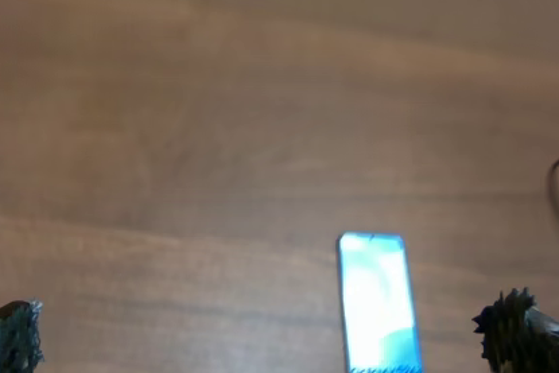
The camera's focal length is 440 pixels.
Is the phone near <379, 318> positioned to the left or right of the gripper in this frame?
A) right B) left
A
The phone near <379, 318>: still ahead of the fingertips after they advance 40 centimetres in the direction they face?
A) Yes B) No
B
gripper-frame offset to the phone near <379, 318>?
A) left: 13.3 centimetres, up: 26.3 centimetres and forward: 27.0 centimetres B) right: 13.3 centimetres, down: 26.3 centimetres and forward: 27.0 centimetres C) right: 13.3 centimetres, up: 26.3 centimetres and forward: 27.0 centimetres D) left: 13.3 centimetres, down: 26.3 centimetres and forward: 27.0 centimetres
B
